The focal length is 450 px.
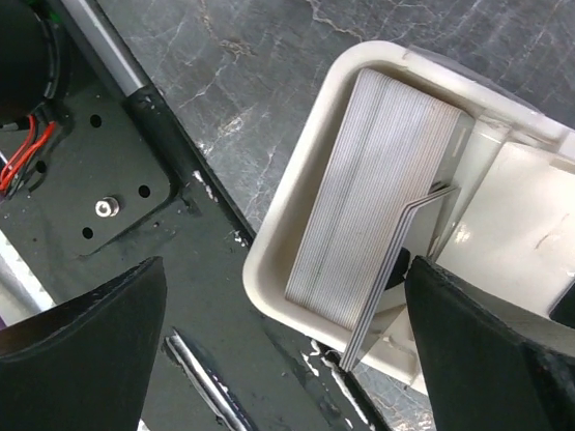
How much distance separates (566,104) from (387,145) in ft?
0.297

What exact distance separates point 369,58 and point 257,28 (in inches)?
3.19

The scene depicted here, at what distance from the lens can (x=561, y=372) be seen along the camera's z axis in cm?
6.5

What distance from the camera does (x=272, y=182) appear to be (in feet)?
0.694

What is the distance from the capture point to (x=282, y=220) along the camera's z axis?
0.501 ft

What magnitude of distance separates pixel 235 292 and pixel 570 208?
15.6 cm

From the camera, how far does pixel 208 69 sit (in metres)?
0.205

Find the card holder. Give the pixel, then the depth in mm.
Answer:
(527, 213), 187 mm

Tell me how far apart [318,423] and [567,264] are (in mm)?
144

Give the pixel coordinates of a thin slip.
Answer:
(378, 286)

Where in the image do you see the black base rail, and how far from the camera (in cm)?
[160, 218], 22.6 cm

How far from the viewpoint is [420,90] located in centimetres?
14.2

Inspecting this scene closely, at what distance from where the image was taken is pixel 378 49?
133 millimetres

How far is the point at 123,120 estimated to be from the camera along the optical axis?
8.26 inches

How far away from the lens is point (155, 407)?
0.821 feet

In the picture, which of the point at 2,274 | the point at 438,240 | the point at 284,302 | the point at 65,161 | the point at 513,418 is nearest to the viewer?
the point at 513,418

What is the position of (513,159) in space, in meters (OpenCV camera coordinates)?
(0.093, -0.023, 0.183)

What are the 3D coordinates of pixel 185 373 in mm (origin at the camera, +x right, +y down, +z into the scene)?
(-55, 85, 242)

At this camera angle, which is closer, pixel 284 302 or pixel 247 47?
pixel 284 302

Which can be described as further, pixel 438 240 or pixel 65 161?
pixel 65 161
